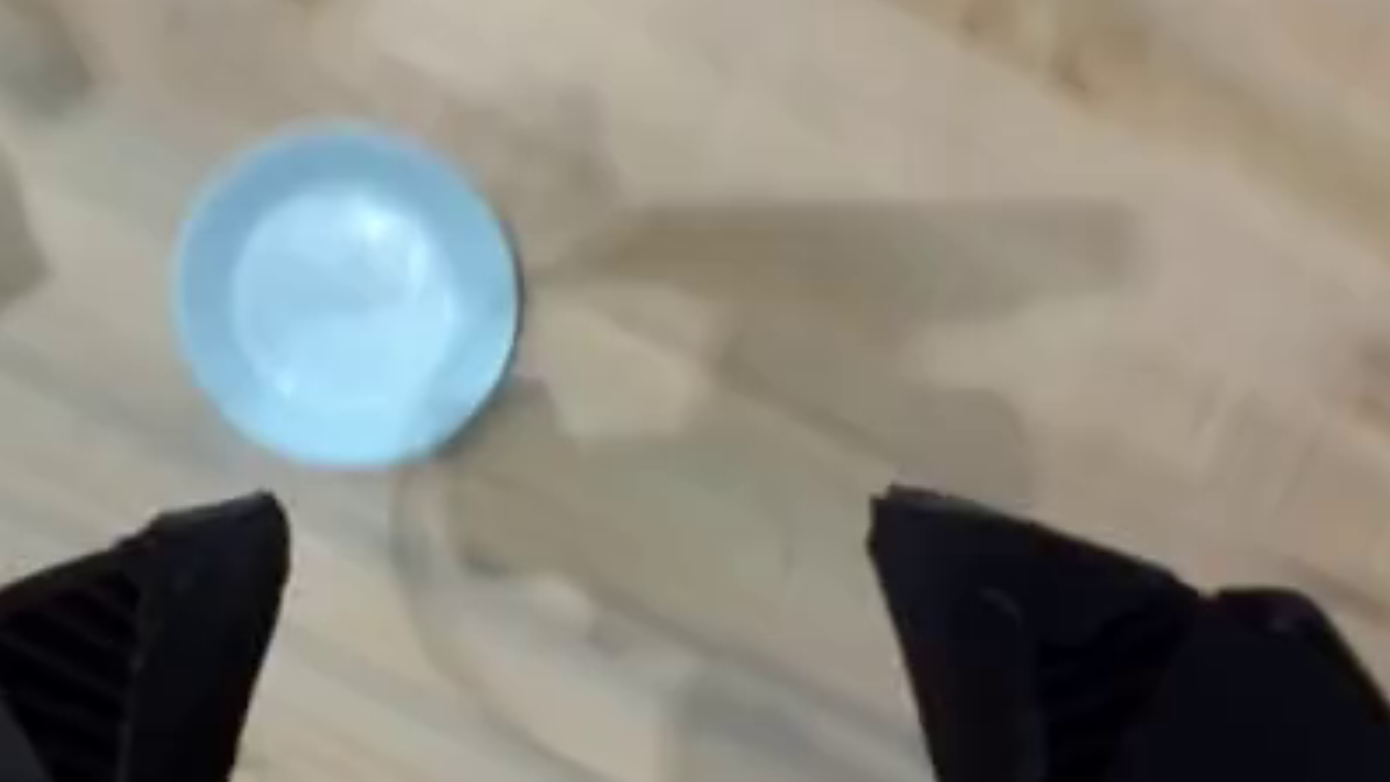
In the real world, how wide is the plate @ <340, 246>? 4.5 in
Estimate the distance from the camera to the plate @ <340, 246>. 16.7 in
